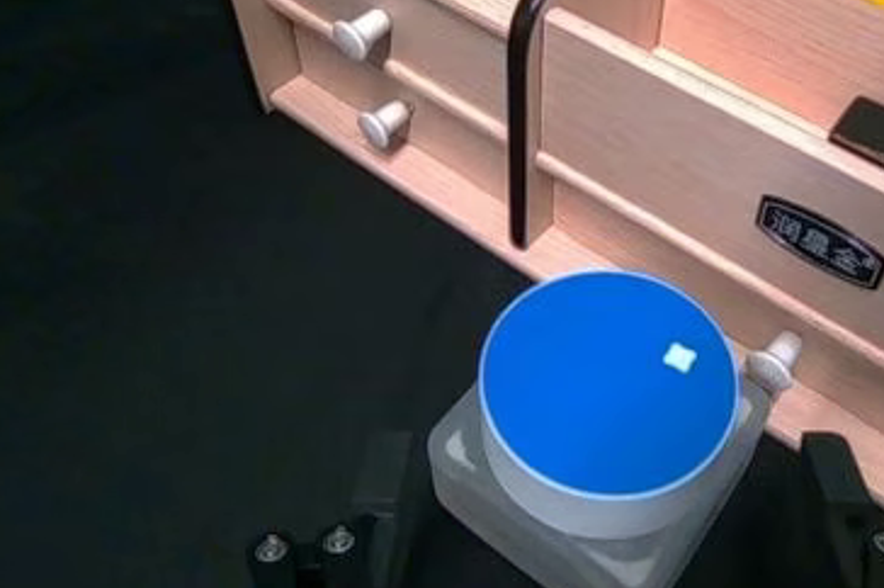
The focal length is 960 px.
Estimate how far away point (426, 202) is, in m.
0.296
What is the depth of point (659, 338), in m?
0.203
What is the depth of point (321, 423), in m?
0.247
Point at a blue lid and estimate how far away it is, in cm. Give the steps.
Pixel: (608, 387)
Endpoints: (479, 382), (737, 382)
Apparent size = 737 - 479 = 258 px
Real size ≈ 5.3 cm
Distance from the camera = focal length * real size / apparent size = 960 * 5.3 / 258 = 19.7 cm
